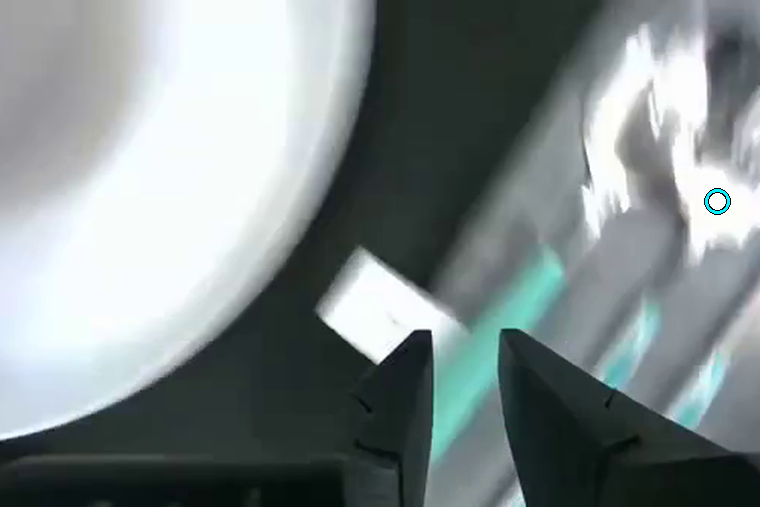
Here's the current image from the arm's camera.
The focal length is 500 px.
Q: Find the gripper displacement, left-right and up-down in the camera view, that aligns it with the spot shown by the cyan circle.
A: 0.083 metres to the right; 0.021 metres up
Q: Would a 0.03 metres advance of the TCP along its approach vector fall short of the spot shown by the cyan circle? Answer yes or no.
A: yes
